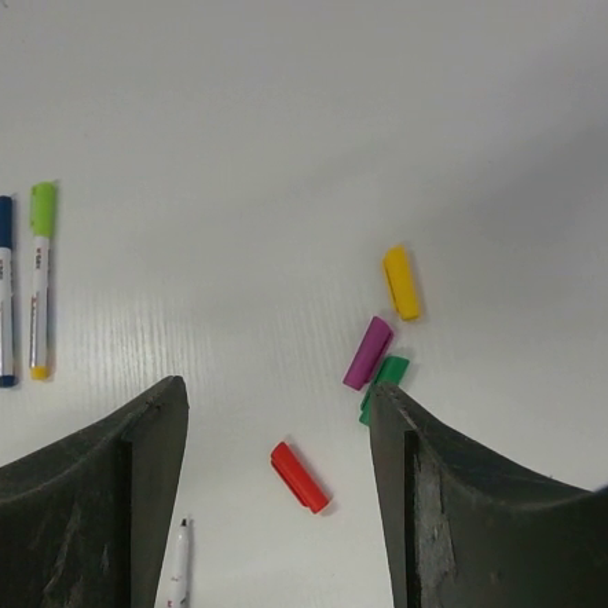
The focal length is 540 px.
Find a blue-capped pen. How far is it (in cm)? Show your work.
Position in the image: (3, 205)
Opposite edges: (1, 197), (4, 387)
Span in pixels = √((4 - 1)² + (387 - 197)²) = 190 px
True span ≈ 13.8 cm
Depth = focal length · true span / span in pixels = 540 · 13.8 / 190 = 39.2 cm
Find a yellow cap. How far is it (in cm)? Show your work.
Position in the image: (396, 267)
Opposite edges: (392, 248), (410, 320)
Span in pixels = √((410 - 392)² + (320 - 248)²) = 74 px
True span ≈ 4.2 cm
Depth = focal length · true span / span in pixels = 540 · 4.2 / 74 = 30.6 cm
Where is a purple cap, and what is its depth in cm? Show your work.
Position in the image: (378, 333)
Opposite edges: (353, 389), (384, 323)
Span in pixels = √((384 - 353)² + (389 - 323)²) = 73 px
True span ≈ 4.0 cm
Depth = focal length · true span / span in pixels = 540 · 4.0 / 73 = 29.6 cm
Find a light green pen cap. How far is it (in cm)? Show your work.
Position in the image: (43, 213)
Opposite edges: (43, 183), (43, 235)
Span in pixels = 235 - 183 = 52 px
True span ≈ 3.8 cm
Depth = focal length · true span / span in pixels = 540 · 3.8 / 52 = 39.5 cm
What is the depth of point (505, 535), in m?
0.053
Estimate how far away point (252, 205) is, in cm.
34.3
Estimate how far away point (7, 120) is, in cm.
41.2
